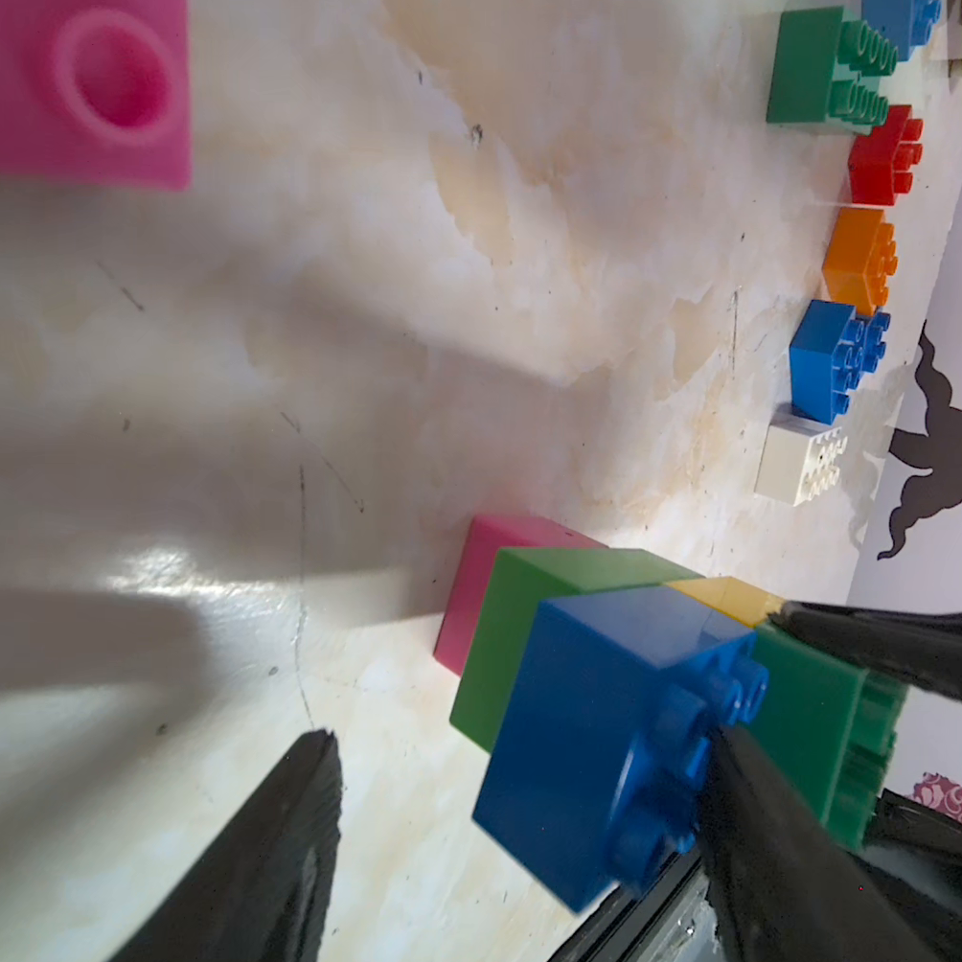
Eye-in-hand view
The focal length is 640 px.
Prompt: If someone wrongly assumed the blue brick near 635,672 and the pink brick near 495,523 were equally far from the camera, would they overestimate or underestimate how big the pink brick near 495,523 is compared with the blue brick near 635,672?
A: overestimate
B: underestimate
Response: B: underestimate

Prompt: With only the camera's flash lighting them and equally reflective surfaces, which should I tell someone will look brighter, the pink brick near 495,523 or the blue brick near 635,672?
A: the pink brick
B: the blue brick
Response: B: the blue brick

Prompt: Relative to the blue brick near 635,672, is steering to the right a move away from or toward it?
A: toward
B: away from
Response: A: toward

